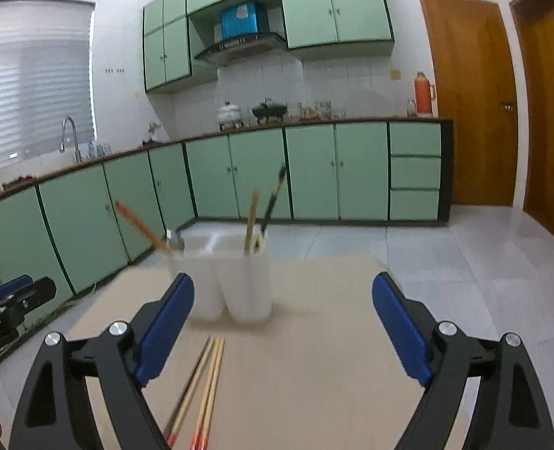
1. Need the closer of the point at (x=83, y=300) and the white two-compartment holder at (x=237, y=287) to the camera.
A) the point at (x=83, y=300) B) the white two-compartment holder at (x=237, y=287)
B)
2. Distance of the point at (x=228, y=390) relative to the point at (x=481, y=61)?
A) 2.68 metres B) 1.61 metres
A)
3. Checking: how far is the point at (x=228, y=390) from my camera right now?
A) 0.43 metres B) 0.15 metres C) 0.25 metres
C)
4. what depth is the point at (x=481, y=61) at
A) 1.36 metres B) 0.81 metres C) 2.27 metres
A)
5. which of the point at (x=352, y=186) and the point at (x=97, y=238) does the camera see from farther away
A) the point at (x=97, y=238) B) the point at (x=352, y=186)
B)
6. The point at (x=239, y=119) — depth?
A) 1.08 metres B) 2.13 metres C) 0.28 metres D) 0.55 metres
B)
